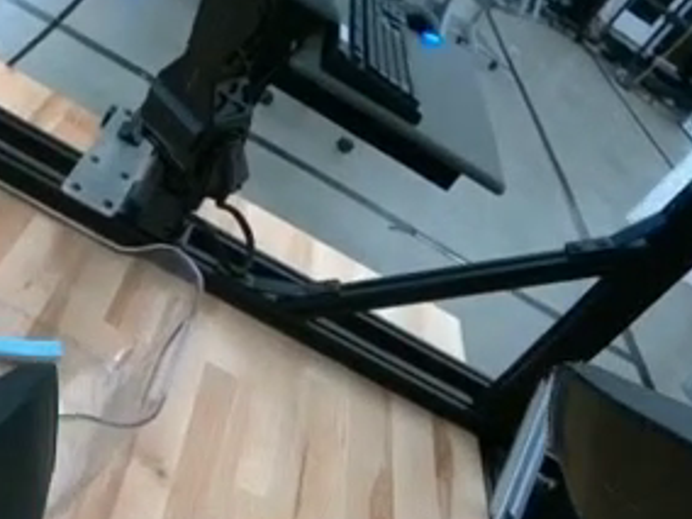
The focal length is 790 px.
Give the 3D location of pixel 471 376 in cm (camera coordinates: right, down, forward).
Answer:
(11.9, 11.4, 79.5)

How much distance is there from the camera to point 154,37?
3036mm

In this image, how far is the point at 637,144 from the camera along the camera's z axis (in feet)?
17.262

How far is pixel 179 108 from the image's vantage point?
0.593 metres

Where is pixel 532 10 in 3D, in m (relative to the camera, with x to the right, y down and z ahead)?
(1.192, -1.623, 5.346)

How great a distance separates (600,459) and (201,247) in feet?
2.052

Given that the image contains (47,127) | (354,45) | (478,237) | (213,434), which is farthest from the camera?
(478,237)

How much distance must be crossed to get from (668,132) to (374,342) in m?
5.218

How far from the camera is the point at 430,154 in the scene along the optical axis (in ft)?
3.727

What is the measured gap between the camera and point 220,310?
67.5cm

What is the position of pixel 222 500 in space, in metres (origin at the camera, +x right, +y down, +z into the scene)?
(-0.084, 0.163, 0.527)

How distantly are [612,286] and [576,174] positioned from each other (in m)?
3.856

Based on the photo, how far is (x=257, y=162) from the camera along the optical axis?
284.8 cm

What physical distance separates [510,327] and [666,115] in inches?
127.50

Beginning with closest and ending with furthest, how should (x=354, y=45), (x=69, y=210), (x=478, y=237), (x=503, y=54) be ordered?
(x=69, y=210)
(x=354, y=45)
(x=478, y=237)
(x=503, y=54)

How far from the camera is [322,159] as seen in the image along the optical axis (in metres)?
3.153

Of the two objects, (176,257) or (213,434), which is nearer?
(213,434)

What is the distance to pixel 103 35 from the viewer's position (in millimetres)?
2791

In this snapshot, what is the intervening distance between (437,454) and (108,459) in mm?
317

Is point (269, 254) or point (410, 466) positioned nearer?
point (410, 466)

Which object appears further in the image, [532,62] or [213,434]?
[532,62]

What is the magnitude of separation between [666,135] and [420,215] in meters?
2.862

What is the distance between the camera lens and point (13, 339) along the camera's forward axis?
19.87 inches
